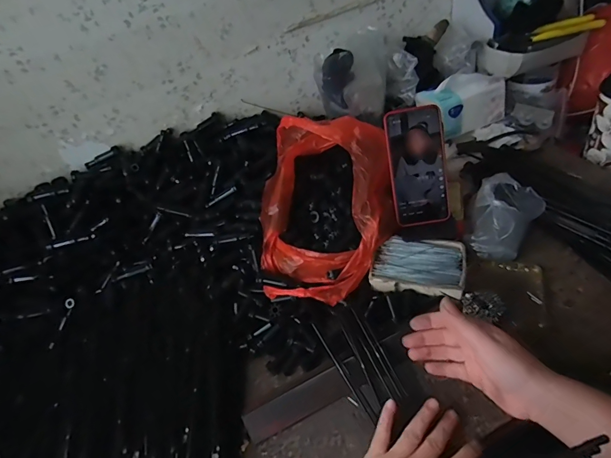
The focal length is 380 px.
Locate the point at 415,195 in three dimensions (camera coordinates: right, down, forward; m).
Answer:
(0.158, -0.048, 0.537)

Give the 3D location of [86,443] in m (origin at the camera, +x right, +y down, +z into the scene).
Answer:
(-0.240, 0.236, 0.433)

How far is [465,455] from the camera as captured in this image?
1.239 ft

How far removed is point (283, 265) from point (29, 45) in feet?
1.700

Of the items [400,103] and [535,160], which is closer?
[535,160]

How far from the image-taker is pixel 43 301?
1.977ft

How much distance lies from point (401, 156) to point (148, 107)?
48.4 cm

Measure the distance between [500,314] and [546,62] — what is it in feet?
1.837

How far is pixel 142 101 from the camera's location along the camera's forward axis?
2.310 feet

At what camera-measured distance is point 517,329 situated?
18.38 inches

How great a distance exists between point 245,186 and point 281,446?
0.381 meters

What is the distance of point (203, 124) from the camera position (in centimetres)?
75.6

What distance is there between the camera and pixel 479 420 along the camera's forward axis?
409 mm

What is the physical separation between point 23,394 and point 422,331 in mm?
479

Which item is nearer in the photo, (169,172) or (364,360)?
(364,360)

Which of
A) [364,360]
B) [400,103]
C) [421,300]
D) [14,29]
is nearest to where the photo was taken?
[364,360]

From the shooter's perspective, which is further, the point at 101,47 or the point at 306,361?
the point at 101,47

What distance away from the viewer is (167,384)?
476 mm

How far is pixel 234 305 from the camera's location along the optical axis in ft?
1.780

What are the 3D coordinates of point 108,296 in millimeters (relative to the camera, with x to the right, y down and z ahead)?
(-300, 102, 595)

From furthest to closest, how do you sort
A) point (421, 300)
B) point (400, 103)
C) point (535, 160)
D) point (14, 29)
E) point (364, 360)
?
point (400, 103) > point (535, 160) > point (14, 29) > point (421, 300) > point (364, 360)

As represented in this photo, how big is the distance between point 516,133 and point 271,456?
689 millimetres

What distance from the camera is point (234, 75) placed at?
2.399 ft
